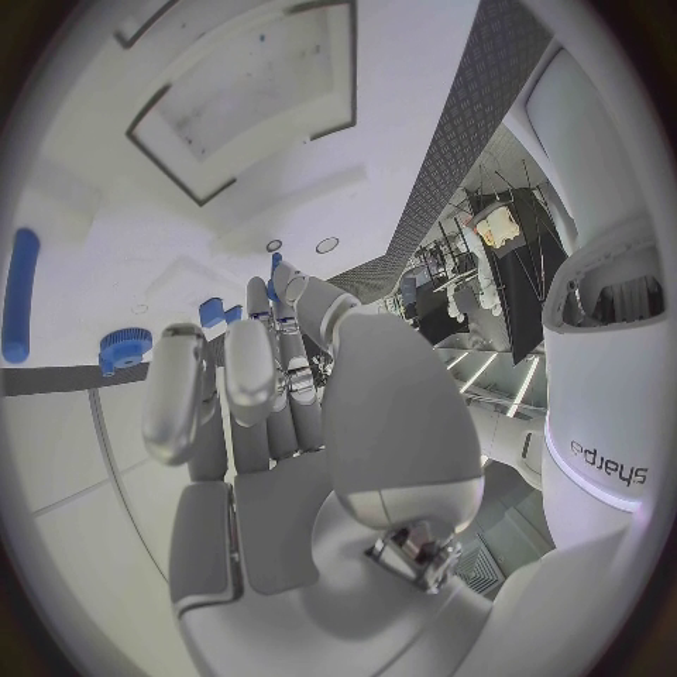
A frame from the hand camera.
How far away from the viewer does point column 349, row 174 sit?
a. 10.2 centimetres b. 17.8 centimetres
a
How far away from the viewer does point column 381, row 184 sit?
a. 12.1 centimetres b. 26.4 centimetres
a
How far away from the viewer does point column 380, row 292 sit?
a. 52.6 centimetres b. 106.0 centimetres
a
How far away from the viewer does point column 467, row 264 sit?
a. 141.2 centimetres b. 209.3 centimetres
b
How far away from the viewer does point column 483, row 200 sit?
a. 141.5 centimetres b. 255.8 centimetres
a
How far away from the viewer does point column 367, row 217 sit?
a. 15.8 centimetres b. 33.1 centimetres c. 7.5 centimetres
a
